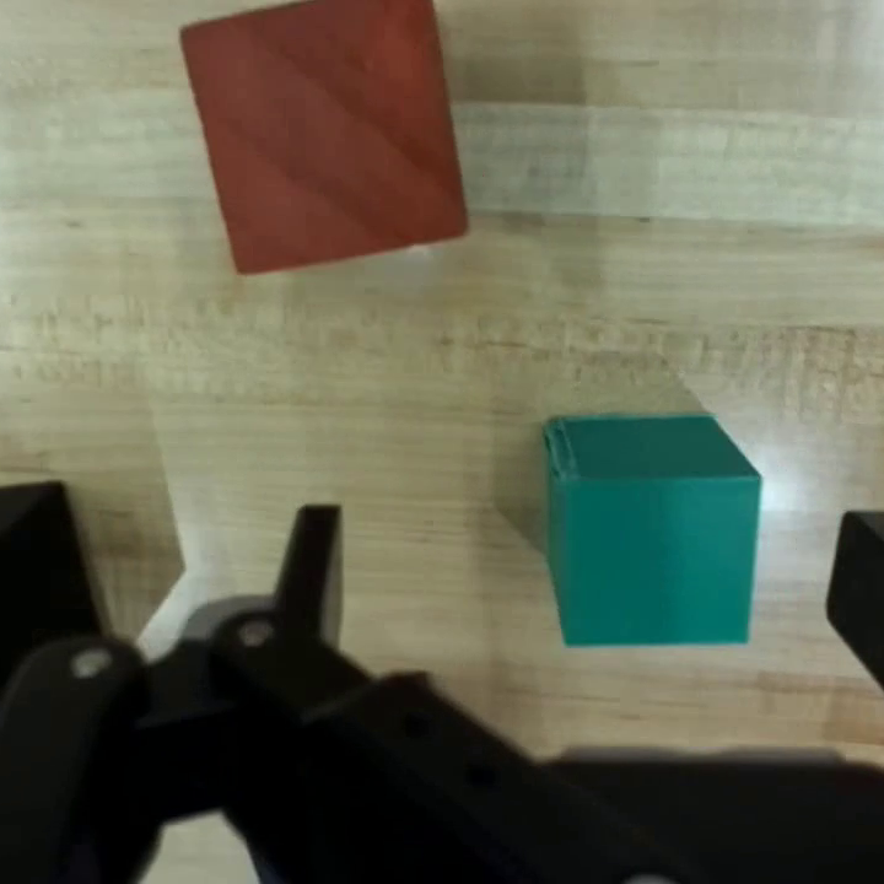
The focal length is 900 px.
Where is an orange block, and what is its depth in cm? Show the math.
Location: (332, 136)
Edge pixels: (208, 151), (449, 107)
Span in pixels = √((449 - 208)² + (151 - 107)²) = 245 px
Actual span ≈ 4.7 cm
Depth = focal length × actual span / span in pixels = 900 × 4.7 / 245 = 17.3 cm
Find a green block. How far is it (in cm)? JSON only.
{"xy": [656, 558], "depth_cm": 19.7}
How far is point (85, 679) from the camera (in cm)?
10.2
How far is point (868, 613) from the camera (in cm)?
14.8
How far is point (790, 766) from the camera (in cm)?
9.4
